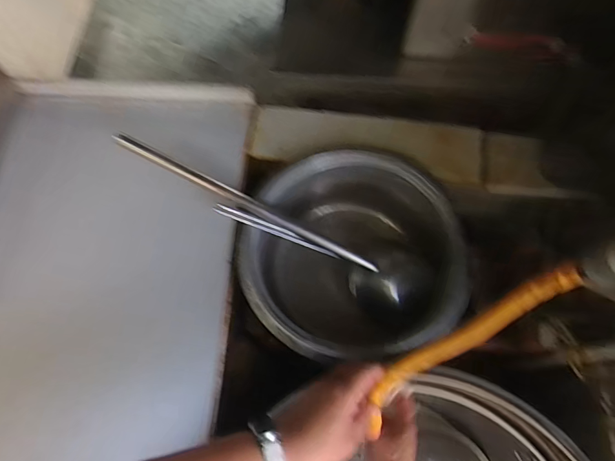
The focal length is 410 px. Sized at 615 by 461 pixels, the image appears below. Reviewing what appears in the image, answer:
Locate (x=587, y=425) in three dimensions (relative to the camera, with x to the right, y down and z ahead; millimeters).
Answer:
(513, 360, 741)

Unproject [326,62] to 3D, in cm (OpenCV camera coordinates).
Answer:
(4.0, -35.8, 90.0)

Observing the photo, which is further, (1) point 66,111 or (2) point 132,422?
(1) point 66,111

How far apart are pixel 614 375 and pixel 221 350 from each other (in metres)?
0.69

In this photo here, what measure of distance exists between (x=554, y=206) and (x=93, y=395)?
83.1 cm

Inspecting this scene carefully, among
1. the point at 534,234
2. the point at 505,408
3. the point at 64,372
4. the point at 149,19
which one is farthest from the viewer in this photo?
the point at 149,19

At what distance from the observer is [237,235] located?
0.68 m

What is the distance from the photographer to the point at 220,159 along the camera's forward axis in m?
0.79

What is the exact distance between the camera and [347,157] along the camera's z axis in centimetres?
73.3

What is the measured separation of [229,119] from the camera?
0.80 meters

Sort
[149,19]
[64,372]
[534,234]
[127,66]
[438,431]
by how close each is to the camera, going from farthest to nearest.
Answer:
[149,19] > [127,66] > [438,431] > [534,234] > [64,372]

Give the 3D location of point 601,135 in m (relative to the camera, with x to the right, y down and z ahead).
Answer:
(0.469, -0.150, 0.670)

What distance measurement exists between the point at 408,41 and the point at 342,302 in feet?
1.58

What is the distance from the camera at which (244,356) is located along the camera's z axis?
82.3cm

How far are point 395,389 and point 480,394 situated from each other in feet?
0.46

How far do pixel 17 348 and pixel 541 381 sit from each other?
0.98 meters

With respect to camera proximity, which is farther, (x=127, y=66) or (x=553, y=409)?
(x=127, y=66)

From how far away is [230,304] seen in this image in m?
0.66

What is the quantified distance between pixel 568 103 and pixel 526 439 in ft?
1.88

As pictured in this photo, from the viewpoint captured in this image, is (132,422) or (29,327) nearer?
(132,422)

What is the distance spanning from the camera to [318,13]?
0.88 metres

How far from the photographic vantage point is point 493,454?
28.95 inches

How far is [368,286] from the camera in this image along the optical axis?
27.82 inches
